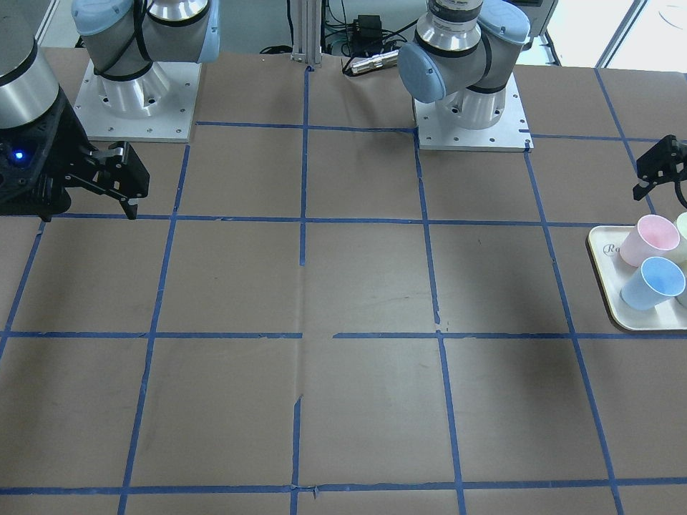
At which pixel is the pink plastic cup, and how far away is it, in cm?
(651, 236), 93.4 cm
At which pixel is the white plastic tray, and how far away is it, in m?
(606, 243), 0.972 m
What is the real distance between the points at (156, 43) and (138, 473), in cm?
74.3
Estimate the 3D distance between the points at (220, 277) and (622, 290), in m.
0.730
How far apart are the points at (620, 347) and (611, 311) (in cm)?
6.8
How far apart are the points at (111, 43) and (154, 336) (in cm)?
54.6
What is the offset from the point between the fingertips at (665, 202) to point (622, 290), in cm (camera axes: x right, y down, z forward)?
6.6, 13.2, 22.1
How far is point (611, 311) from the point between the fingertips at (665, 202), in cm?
28.2
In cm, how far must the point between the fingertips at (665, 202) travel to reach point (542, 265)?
28.4
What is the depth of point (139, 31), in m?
0.908
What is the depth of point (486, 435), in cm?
78.7
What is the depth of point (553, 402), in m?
0.818
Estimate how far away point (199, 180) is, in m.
1.002
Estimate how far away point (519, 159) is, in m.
1.077
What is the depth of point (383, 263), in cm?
93.4
